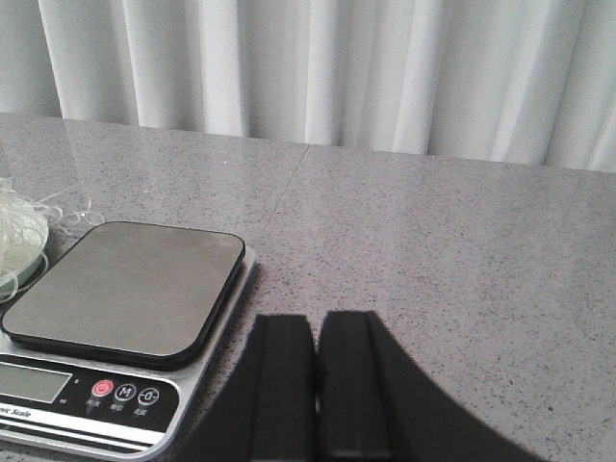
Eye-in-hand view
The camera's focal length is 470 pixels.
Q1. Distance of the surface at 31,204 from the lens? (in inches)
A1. It's about 19 in away.

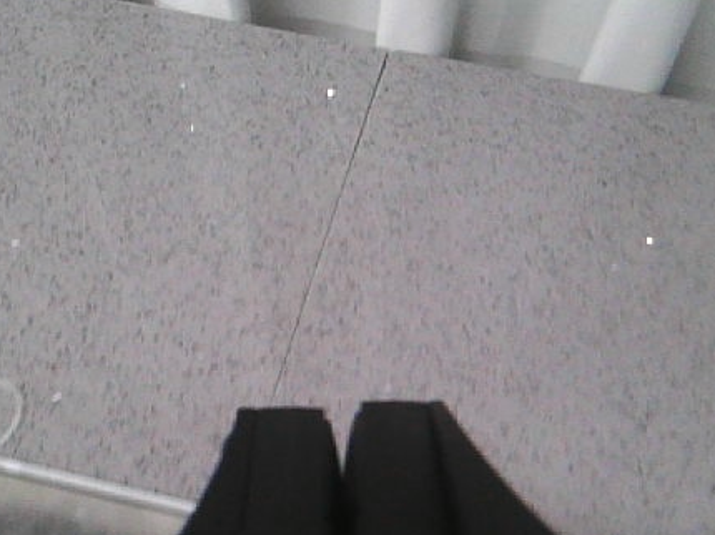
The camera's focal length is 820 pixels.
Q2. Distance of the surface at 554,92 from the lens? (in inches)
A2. It's about 20 in away.

